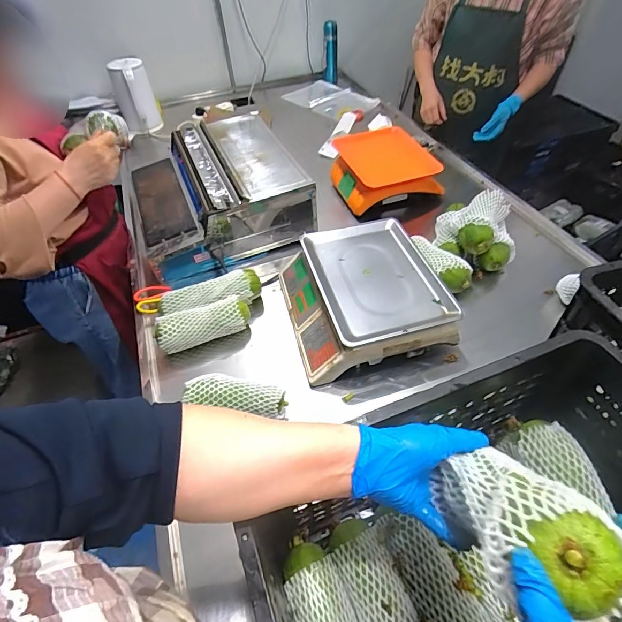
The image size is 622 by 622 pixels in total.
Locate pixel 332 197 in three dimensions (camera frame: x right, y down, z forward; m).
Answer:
(0.071, -0.372, 1.266)

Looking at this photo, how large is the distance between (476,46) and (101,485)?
1549 millimetres

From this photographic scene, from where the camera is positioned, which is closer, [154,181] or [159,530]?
[159,530]

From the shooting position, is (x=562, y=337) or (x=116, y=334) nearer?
(x=562, y=337)

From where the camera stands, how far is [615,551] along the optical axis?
9.28 inches

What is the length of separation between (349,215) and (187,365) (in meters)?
0.664

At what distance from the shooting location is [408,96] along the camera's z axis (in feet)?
6.892

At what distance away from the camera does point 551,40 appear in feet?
3.900

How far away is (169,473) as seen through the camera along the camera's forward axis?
1.027ft

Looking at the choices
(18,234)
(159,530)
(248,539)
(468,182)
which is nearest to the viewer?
(248,539)

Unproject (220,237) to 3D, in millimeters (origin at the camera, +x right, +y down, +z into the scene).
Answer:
(-248, -201, 1057)

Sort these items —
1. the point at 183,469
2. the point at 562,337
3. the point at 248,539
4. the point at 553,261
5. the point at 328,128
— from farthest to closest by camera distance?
the point at 328,128 → the point at 553,261 → the point at 562,337 → the point at 248,539 → the point at 183,469

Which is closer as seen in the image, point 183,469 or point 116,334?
point 183,469

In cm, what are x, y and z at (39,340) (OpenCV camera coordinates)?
(-141.6, 15.5, 201.9)

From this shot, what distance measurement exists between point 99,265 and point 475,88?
1291 mm

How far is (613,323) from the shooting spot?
516 millimetres

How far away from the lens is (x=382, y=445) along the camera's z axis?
35.9 centimetres

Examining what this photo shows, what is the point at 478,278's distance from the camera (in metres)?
0.974

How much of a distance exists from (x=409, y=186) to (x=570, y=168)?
4.333ft

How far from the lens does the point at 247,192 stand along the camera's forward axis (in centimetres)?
92.6

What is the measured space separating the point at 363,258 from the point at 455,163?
74.9 centimetres

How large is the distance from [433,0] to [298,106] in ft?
2.092

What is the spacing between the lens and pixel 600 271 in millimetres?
566
